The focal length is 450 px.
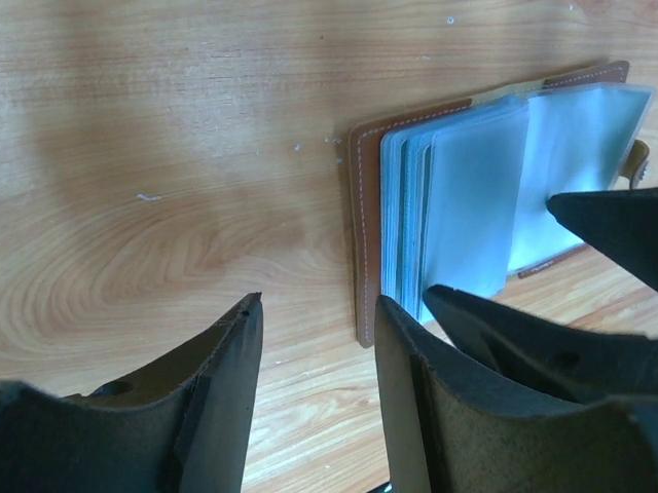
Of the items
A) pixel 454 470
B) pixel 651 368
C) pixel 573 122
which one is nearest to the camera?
pixel 454 470

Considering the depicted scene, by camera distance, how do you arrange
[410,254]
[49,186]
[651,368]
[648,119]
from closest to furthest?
[651,368]
[49,186]
[410,254]
[648,119]

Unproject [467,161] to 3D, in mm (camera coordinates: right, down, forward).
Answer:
(55, -34, 178)

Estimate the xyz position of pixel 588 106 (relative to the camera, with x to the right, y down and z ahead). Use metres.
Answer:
(0.122, -0.066, 0.209)

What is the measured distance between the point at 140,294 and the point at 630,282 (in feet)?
1.11

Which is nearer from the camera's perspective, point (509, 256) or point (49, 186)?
point (49, 186)

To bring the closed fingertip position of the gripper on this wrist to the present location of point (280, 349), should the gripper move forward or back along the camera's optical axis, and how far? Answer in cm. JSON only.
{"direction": "forward", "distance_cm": 3.8}

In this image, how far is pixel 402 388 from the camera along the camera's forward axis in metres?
0.10

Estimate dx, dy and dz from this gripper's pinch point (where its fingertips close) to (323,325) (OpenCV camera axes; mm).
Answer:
(1, 15, 45)

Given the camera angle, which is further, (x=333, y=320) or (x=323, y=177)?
(x=333, y=320)

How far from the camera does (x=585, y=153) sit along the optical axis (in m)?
0.22

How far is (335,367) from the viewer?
0.21 meters

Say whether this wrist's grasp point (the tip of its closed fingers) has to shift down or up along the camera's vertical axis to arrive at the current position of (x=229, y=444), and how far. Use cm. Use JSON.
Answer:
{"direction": "down", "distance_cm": 2.3}

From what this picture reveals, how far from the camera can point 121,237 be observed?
13.7 centimetres

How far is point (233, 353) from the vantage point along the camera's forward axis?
97 millimetres

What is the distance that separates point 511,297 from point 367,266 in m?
0.12

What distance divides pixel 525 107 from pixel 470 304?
0.278ft

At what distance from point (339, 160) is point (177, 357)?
0.10 meters

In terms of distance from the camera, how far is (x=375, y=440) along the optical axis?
24.6 centimetres

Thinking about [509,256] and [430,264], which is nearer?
[430,264]

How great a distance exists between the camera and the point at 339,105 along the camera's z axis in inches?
6.20

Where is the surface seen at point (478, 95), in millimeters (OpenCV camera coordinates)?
(63, -64, 187)

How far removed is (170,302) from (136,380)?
0.264 feet

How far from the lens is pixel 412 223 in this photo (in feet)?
0.58

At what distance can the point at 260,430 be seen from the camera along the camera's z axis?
0.20 meters

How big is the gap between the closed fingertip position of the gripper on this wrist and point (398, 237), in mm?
51
